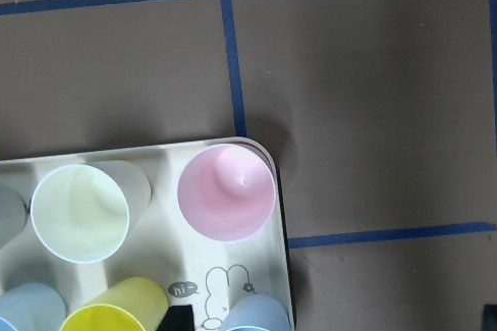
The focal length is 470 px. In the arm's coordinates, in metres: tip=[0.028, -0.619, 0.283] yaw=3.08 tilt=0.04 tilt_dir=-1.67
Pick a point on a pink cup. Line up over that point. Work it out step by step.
Pink cup: pixel (227, 188)
Spot straight below the gripper: (321, 183)
Error right in the image ~ -0.088 m
Error up in the image ~ -0.003 m
Image right, in the arm's axes = (cos(yaw), sin(yaw)) = (cos(3.08), sin(3.08)) = (-0.998, 0.062)
Image up, in the arm's axes = (-sin(yaw), cos(yaw)) = (-0.062, -0.998)
Move = error right * image right + error up * image up = -0.088 * (-0.998, 0.062) + (-0.003) * (-0.062, -0.998) = (0.088, -0.002) m
Goal = tip + move = (0.028, -0.619) + (0.088, -0.002) = (0.116, -0.621) m
Length of the move = sqrt(0.088**2 + (-0.002)**2) = 0.088 m
Lined up already (within 0.02 m)? 0.088 >= 0.02, so no
